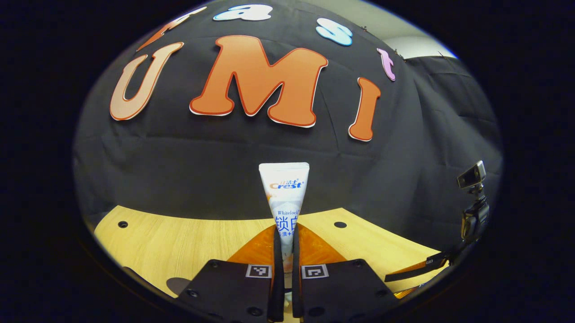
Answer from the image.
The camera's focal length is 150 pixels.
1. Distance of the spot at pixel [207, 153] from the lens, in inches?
approx. 13.5 in
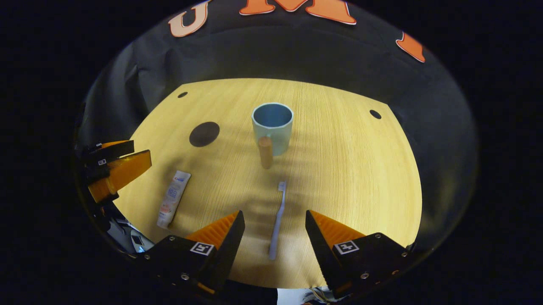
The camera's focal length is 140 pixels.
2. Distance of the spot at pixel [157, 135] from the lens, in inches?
approx. 13.4 in
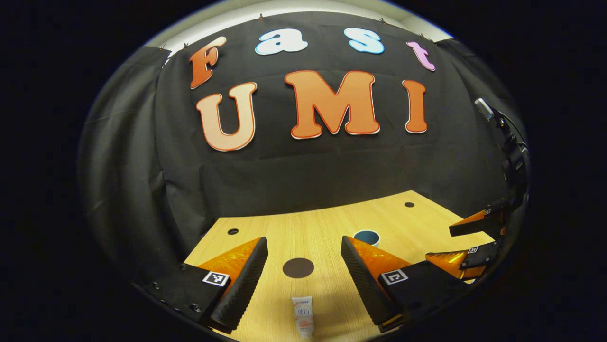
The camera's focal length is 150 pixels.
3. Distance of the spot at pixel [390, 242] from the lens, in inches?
approx. 15.7 in
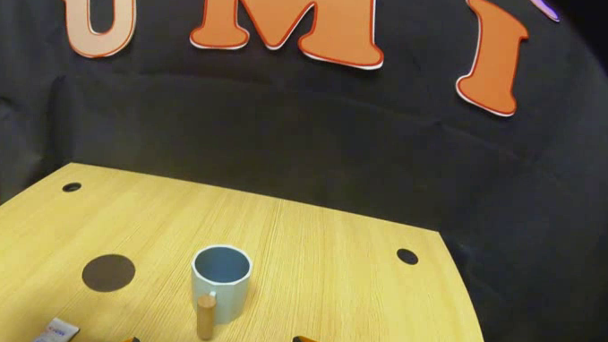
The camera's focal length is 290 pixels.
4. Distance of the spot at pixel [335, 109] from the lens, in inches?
approx. 25.7 in
